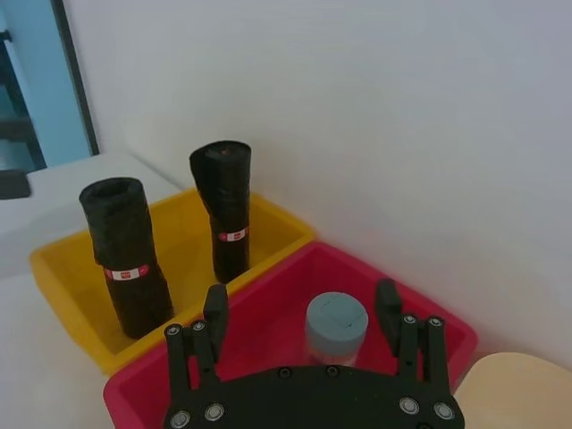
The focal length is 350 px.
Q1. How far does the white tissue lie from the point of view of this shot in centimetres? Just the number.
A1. not visible

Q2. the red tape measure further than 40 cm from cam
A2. no red tape measure in this image

Q3. The surface at <420, 166> is how far from the surface at <123, 360> in centimetres? Just the number.
A3. 27.4

Q4. Where in the image can you see the blue-lidded jar?
A4. <334, 323>

